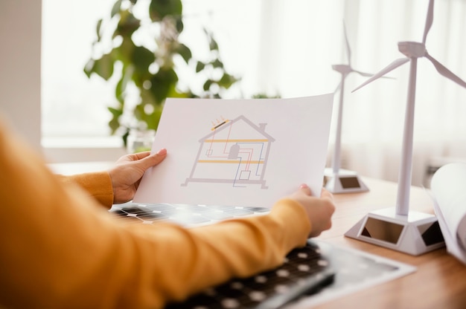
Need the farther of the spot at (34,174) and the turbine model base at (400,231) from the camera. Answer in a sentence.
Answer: The turbine model base at (400,231) is deeper.
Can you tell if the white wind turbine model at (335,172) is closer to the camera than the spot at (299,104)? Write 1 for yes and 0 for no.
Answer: 0
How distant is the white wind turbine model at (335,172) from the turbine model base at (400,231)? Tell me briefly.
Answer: ~47.5 cm
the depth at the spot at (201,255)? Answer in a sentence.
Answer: The spot at (201,255) sits about 85.0 cm away.
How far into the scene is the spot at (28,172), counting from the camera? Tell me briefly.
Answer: Maybe 75.9 cm.
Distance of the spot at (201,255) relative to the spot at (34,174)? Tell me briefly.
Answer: Just about 22.6 cm.
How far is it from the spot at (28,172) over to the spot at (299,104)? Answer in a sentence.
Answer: I'd say 54.5 cm.
